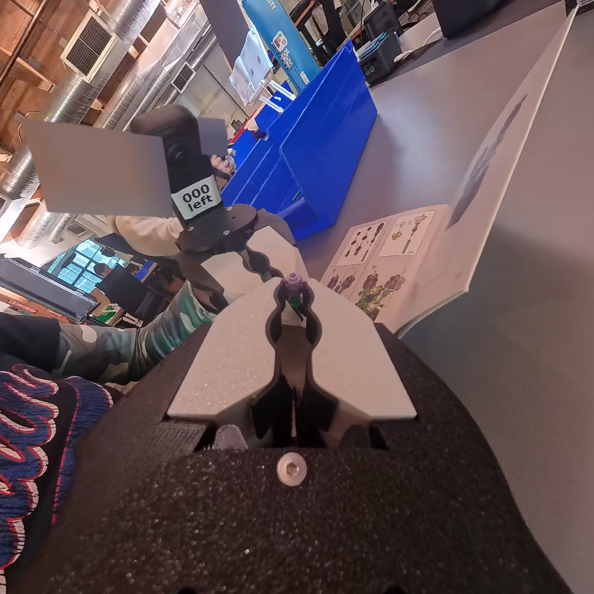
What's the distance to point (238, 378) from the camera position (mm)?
The depth is 73 millimetres.

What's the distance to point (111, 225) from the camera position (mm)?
The depth is 971 millimetres.

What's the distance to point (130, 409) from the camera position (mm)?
The depth is 65 millimetres.

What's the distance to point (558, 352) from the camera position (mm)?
The depth is 100 millimetres.

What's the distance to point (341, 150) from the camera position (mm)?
The depth is 315 millimetres.

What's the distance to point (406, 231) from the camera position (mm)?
The depth is 194 millimetres.

